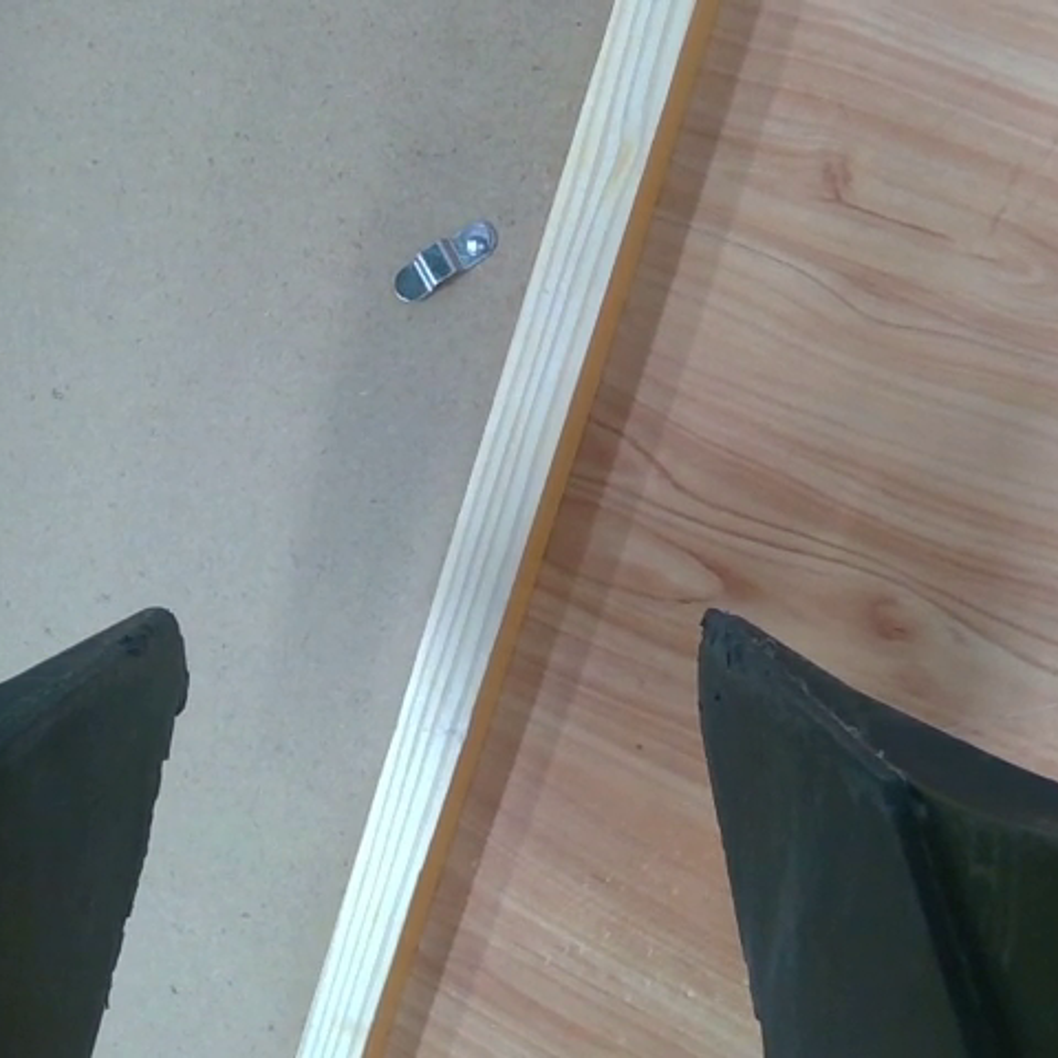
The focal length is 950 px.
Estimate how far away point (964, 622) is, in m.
0.172
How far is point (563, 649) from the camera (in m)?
0.199
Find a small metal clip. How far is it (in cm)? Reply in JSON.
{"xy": [452, 254], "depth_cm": 18.9}
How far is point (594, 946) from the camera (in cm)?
20.1
